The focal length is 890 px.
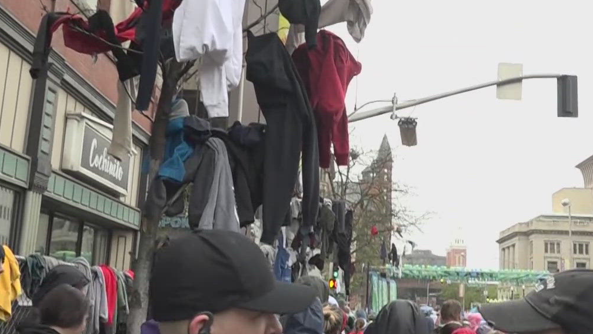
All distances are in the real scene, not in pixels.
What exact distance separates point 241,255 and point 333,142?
482 cm

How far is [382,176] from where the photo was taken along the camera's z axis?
40.7 meters

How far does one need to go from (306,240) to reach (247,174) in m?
4.11

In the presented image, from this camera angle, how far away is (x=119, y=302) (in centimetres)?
1154

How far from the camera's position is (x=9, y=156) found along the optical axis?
11.4m

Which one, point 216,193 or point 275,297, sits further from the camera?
point 216,193

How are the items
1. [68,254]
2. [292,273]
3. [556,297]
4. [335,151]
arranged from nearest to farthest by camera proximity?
[556,297] < [335,151] < [68,254] < [292,273]

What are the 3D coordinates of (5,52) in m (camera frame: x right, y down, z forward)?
(-3.55, -1.41, 11.23)

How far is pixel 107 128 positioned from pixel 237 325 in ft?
41.4

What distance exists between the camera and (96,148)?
14295 mm

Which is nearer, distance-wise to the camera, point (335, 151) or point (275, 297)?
point (275, 297)

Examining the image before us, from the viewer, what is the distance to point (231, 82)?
5909 millimetres

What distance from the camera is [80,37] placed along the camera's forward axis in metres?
6.11

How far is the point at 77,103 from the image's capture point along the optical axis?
13738mm

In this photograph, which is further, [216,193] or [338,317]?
[338,317]

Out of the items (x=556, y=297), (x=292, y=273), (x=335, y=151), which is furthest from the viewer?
(x=292, y=273)

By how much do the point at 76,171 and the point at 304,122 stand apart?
7647 mm

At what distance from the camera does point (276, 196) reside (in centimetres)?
649

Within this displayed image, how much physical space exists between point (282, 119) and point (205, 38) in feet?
4.06

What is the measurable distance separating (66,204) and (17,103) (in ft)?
7.64

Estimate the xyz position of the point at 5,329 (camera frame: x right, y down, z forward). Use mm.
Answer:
(-2988, 1664, 9634)

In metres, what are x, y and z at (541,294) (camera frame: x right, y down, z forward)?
(0.64, 0.33, 2.29)

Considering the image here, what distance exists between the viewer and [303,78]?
709cm
